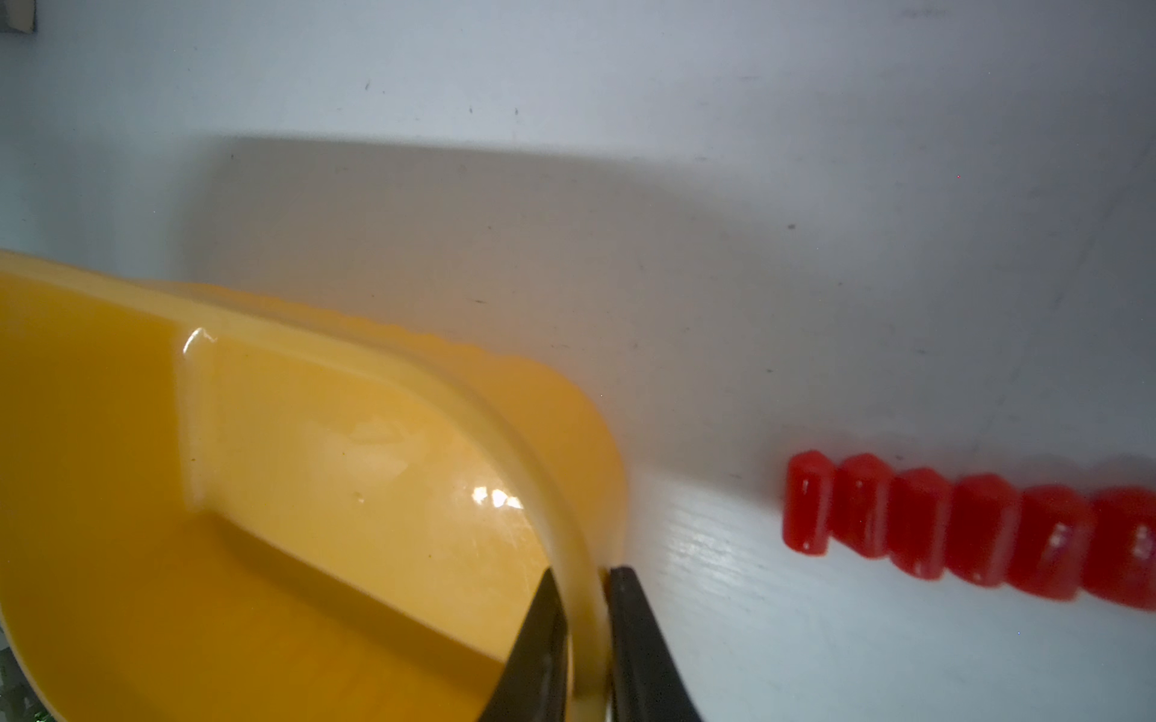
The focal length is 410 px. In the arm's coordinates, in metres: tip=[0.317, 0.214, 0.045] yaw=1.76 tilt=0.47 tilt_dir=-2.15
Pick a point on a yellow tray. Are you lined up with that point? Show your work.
Yellow tray: at (298, 492)
Going straight down, the gripper lands at: (622, 510)
Error right in the image ≈ -0.151 m
Error up in the image ≈ -0.019 m (as if seen from straight overhead; perspective puts the point's pixel above the landing spot)
Image right, in the arm's axes = (cos(yaw), sin(yaw)) = (cos(1.76), sin(1.76)) = (-0.188, 0.982)
Image up, in the arm's axes = (-sin(yaw), cos(yaw)) = (-0.982, -0.188)
Move = error right * image right + error up * image up = -0.151 * (-0.188, 0.982) + (-0.019) * (-0.982, -0.188) = (0.047, -0.145) m
Target = tip + move = (0.317, 0.214) + (0.047, -0.145) = (0.364, 0.069) m
Distance to move = sqrt(0.047^2 + (-0.145)^2) = 0.152 m
Lined up (within 0.02 m)? 0.152 >= 0.02, so no
